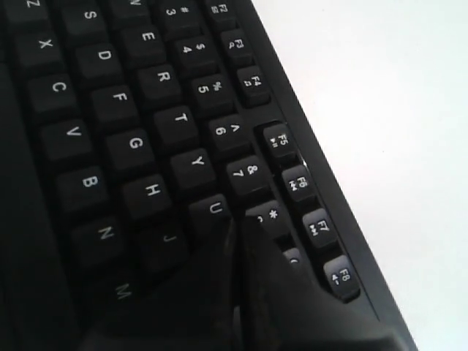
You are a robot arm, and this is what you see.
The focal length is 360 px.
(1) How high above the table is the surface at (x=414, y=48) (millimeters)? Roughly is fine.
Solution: The surface at (x=414, y=48) is 0 millimetres above the table.
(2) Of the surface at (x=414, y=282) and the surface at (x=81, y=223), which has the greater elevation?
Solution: Of the surface at (x=414, y=282) and the surface at (x=81, y=223), the surface at (x=81, y=223) is higher.
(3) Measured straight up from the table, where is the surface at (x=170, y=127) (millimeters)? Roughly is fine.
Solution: Measured up from the table, the surface at (x=170, y=127) is at 24 millimetres.
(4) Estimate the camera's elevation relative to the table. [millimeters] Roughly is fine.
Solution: The camera is 152 millimetres above the table.
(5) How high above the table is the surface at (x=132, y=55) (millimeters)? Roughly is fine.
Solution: Relative to the table, the height of the surface at (x=132, y=55) is 24 millimetres.
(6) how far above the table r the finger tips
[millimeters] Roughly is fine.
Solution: The fingertips are 32 millimetres off the table.
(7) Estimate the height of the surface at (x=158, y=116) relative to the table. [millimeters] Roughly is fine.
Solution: The surface at (x=158, y=116) is 24 millimetres above the table.
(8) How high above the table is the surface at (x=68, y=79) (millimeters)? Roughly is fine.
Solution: Relative to the table, the height of the surface at (x=68, y=79) is 23 millimetres.
